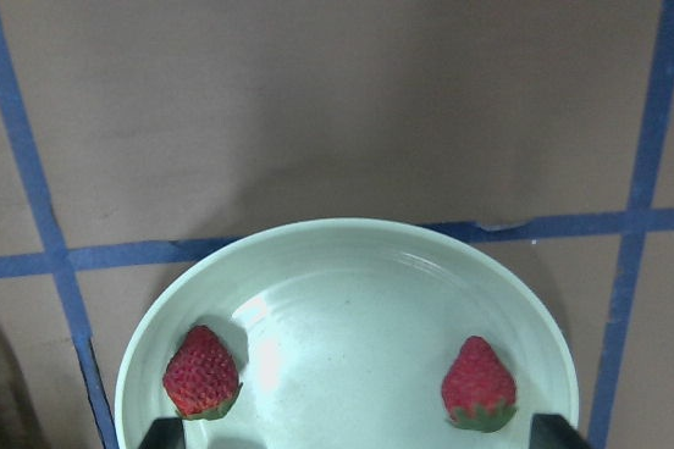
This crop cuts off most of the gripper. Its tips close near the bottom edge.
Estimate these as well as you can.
Query: Which direction and how far sideways to align the fingertips with the plate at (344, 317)?
Result: left by 0.1 centimeters
Query: Compute the distance along the gripper's forward axis from the finger tips to the plate.
Result: 8.4 centimeters
Query: In the wrist cam view, is the plate up or down from where the gripper points, and by how much?
Result: up by 1.0 centimeters
